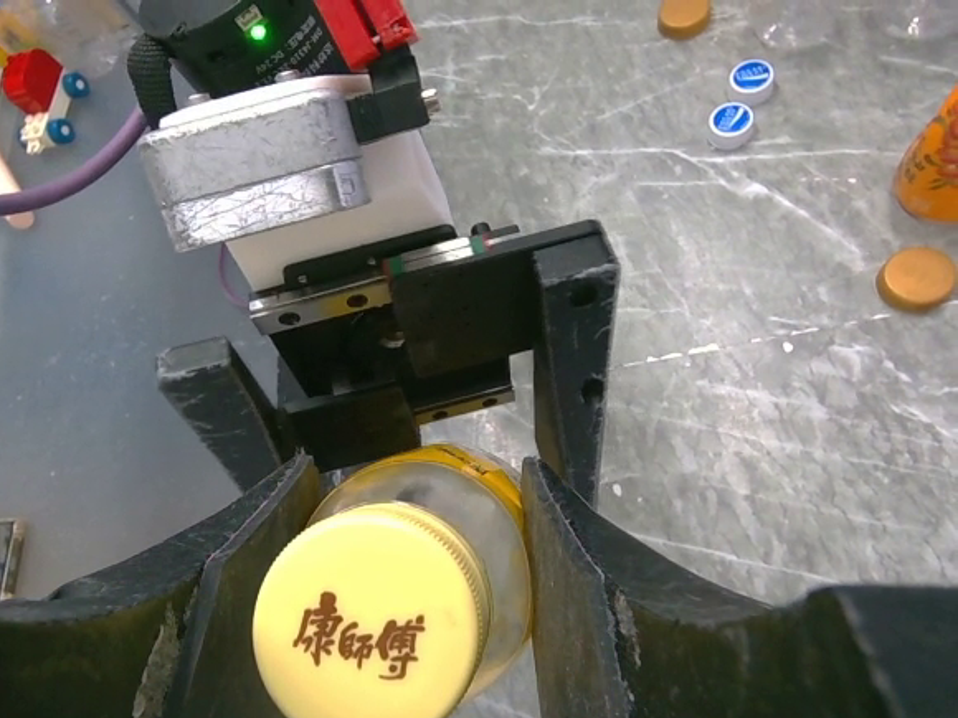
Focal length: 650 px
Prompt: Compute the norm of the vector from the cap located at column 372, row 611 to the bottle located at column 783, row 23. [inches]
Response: about 22.7 in

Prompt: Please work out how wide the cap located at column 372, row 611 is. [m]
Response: about 0.032 m

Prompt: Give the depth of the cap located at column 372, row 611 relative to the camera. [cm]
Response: about 8.3 cm

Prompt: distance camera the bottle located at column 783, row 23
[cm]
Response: about 48.8 cm

